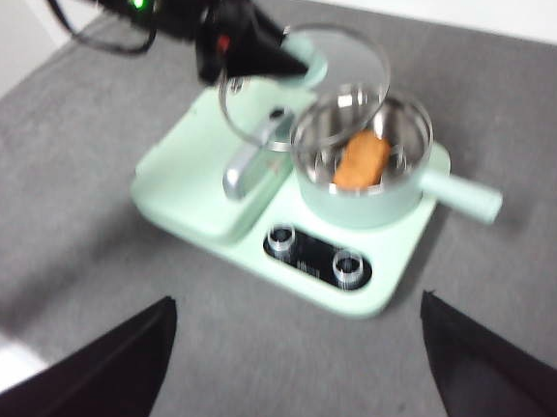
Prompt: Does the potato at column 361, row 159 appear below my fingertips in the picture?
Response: No.

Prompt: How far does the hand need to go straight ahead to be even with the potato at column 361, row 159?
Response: Close to 34.6cm.

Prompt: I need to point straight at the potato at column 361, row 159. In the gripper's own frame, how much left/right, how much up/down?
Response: It's 6.7cm to the right and 5.1cm down in the gripper's frame.

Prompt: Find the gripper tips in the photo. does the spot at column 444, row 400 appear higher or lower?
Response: In the photo, the spot at column 444, row 400 appears lower than the gripper tips.

